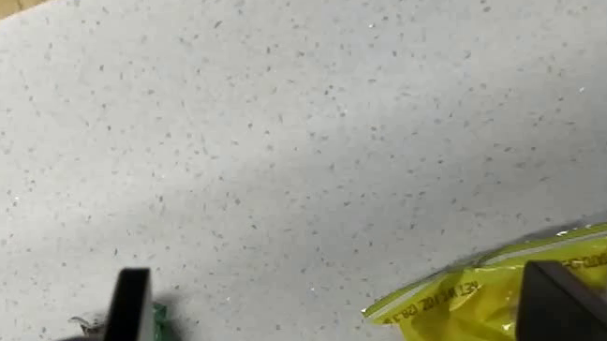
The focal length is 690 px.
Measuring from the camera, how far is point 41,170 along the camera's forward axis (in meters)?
0.36

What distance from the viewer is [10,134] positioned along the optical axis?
0.35 metres

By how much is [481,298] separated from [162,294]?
0.554ft

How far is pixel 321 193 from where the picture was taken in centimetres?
37.4

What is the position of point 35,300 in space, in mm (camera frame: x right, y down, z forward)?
(-152, 73, 370)

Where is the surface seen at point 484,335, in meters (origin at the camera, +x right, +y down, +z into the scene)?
(0.090, 0.084, 0.356)

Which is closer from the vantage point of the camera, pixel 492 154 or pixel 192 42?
pixel 192 42

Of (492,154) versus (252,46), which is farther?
(492,154)

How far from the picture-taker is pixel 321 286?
384mm

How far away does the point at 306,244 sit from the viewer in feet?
1.24

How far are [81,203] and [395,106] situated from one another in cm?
17.4

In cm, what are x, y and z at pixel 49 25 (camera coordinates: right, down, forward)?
(-13.0, -7.4, 34.3)

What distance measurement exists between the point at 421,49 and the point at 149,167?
0.15 m

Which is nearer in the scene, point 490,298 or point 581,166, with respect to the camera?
point 490,298

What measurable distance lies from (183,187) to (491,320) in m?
0.17

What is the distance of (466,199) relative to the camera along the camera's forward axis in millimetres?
382

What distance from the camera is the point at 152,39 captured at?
350 millimetres

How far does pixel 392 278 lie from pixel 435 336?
46mm

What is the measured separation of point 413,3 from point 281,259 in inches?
5.84

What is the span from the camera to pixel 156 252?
0.37 metres

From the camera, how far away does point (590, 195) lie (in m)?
0.39
